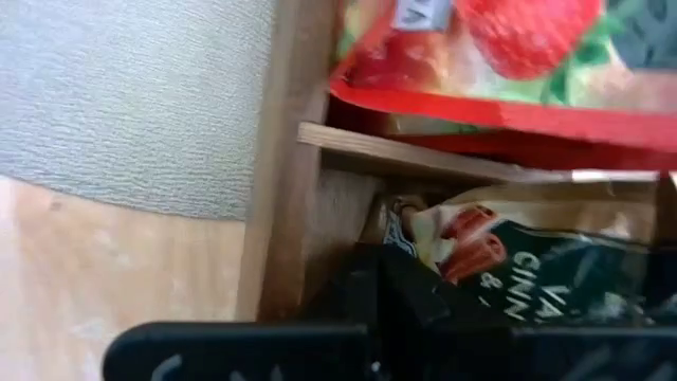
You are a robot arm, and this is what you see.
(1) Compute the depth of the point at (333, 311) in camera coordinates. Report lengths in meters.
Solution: ~0.062 meters
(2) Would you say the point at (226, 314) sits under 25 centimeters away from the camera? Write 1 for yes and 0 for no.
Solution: 1
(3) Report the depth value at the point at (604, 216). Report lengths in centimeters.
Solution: ~8.4 centimeters
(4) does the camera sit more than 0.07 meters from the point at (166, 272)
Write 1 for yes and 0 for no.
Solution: 1
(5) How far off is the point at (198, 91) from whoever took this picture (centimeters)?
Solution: ~9.7 centimeters
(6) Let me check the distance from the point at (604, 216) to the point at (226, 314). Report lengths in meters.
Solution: ~0.106 meters
